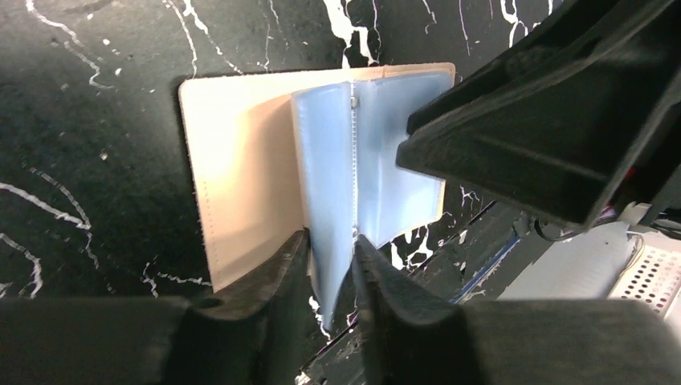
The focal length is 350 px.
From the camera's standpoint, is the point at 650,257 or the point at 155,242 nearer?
the point at 155,242

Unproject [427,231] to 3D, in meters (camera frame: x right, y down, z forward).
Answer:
(0.067, 0.026, 0.250)

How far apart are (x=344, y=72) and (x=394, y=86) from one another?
2.8 centimetres

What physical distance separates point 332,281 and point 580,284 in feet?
1.809

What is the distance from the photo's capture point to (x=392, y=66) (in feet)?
0.600

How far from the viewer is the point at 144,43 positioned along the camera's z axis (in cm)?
11.7

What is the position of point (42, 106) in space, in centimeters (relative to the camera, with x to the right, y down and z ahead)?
(-9.1, -2.8, 10.6)

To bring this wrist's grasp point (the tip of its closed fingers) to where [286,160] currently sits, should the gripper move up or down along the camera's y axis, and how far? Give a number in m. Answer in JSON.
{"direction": "up", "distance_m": 0.034}

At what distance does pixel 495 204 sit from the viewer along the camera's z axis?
11.85 inches

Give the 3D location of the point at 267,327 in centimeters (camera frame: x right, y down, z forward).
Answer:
(-1.3, 2.5, 6.5)

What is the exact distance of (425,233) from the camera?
0.818 feet

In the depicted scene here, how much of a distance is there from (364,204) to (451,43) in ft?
0.365

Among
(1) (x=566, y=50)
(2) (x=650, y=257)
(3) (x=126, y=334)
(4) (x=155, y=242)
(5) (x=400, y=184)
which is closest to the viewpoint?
(3) (x=126, y=334)

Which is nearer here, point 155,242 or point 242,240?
point 155,242

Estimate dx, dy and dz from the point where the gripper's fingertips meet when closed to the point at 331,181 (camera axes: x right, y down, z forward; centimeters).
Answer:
(0.1, -2.4, 0.2)

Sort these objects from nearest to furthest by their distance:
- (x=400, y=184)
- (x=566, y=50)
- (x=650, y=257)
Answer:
(x=566, y=50)
(x=400, y=184)
(x=650, y=257)

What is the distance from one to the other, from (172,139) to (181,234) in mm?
40

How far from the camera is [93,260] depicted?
128 millimetres

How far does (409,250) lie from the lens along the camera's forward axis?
9.63 inches

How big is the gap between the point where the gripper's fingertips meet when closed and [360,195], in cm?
4.3

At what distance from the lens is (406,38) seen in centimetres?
18.5

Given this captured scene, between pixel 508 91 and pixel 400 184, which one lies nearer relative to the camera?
pixel 508 91

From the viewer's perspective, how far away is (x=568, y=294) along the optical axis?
52.0cm

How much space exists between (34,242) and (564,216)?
0.191 meters

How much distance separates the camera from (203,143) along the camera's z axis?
138 mm

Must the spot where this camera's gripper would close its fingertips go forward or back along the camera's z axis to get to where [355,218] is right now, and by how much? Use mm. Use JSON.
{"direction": "forward", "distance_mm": 38}

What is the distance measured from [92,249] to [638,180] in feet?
0.652
